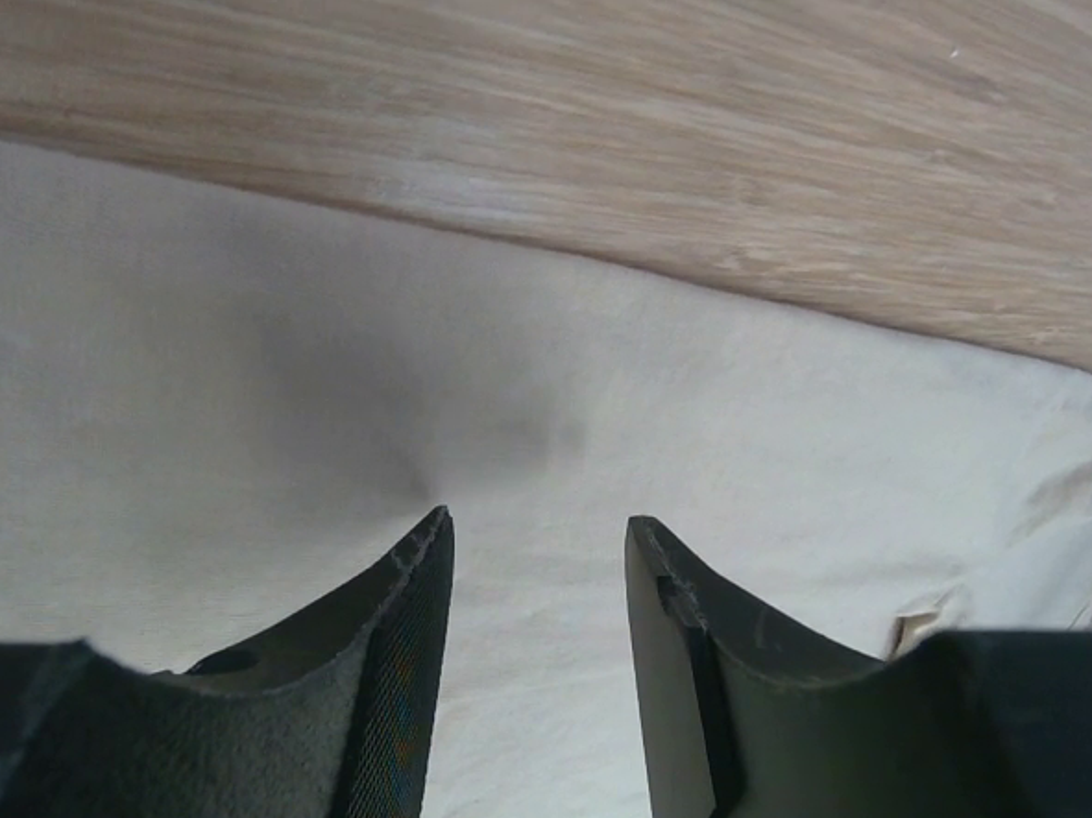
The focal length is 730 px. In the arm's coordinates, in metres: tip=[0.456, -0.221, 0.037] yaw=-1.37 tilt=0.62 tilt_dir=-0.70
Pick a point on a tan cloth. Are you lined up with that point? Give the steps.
Tan cloth: pixel (231, 386)
Going straight down, the gripper lands at: (497, 471)
Error right in the image ≈ -0.050 m
Error up in the image ≈ 0.034 m
Image right, in the arm's axes = (cos(yaw), sin(yaw)) = (cos(-1.37), sin(-1.37)) = (0.199, -0.980)
Image up, in the arm's axes = (-sin(yaw), cos(yaw)) = (0.980, 0.199)
Move = error right × image right + error up × image up = -0.050 × (0.199, -0.980) + 0.034 × (0.980, 0.199) = (0.023, 0.056) m
Goal = tip + move = (0.456, -0.221) + (0.023, 0.056) = (0.479, -0.165) m
Length of the move = √(0.023² + 0.056²) = 0.061 m
Lined up (within 0.02 m)? 0.061 ≥ 0.02, so no
